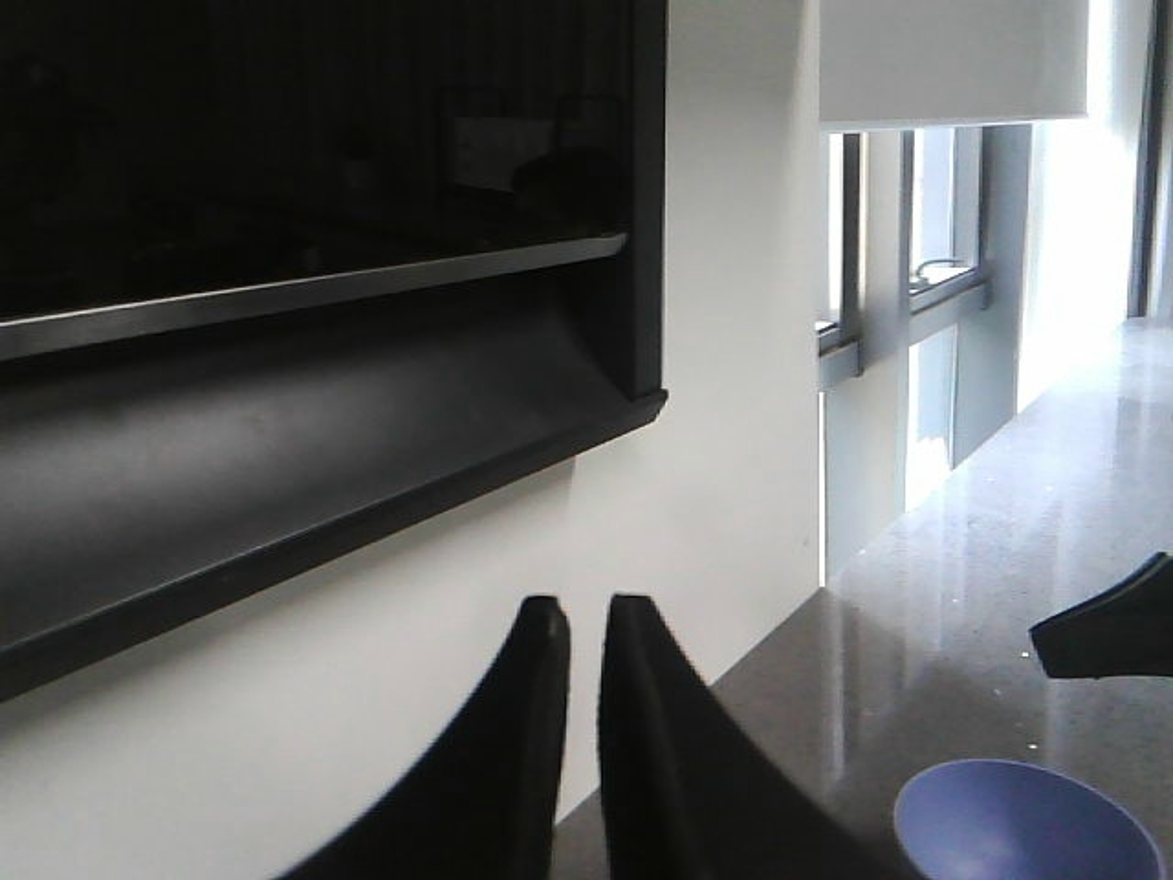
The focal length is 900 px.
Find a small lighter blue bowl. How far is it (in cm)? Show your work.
Location: (975, 820)
Endpoints: (895, 819), (1133, 819)
Size in pixels = 1133 − 895 = 238 px
True size ≈ 14.5 cm
Depth = focal length × true size / size in pixels = 900 × 14.5 / 238 = 54.8 cm
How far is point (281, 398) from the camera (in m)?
0.423
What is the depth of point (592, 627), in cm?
69.6
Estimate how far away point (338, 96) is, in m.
0.434
